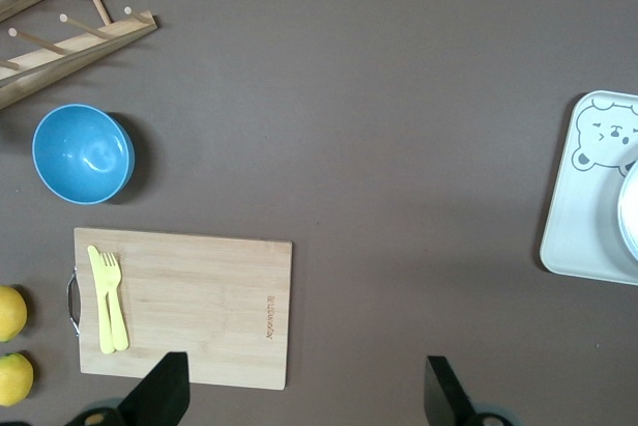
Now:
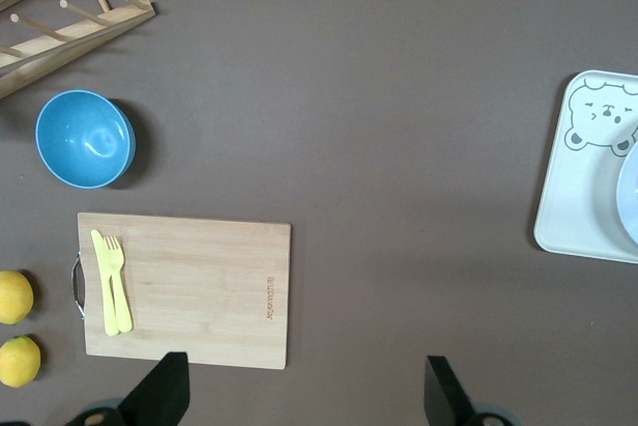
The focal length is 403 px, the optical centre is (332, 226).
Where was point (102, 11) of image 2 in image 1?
[102, 25]
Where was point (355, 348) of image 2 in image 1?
[357, 369]
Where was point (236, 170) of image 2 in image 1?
[237, 186]
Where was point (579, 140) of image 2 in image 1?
[586, 160]
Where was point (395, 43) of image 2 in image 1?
[400, 60]
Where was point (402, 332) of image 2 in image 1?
[404, 352]
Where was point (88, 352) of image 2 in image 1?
[82, 371]
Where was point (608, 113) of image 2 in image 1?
[616, 134]
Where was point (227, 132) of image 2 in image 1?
[228, 147]
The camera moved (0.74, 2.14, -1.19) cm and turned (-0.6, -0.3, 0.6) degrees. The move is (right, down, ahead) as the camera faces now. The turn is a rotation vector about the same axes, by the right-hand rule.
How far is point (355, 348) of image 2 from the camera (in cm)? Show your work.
Match in image 1: (357, 369)
Lens distortion: small
Corrected for the turn = (357, 369) rotated by (0.6, 0.3, -0.6) degrees = (360, 364)
Disparity in y = 364 - 348 = 16 px
Pixels from centre = 364 - 226 = 138 px
Depth = (focal length × move down - pixels from centre × move ahead) / disparity = (403 × 2.14 - 138 × (-1.19)) / 16 = (862.42 - (-164.22)) / 16 = 1026.64 / 16 = 64.2 cm
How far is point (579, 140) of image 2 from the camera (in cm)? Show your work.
Match in image 1: (586, 160)
Lens distortion: small
Corrected for the turn = (586, 160) rotated by (0.6, 0.3, -0.6) degrees = (589, 153)
Disparity in y = 153 - 140 = 13 px
Pixels from centre = 153 - 226 = -73 px
Depth = (focal length × move down - pixels from centre × move ahead) / disparity = (403 × 2.14 - (-73) × (-1.19)) / 13 = (862.42 - 86.87) / 13 = 775.55 / 13 = 59.7 cm
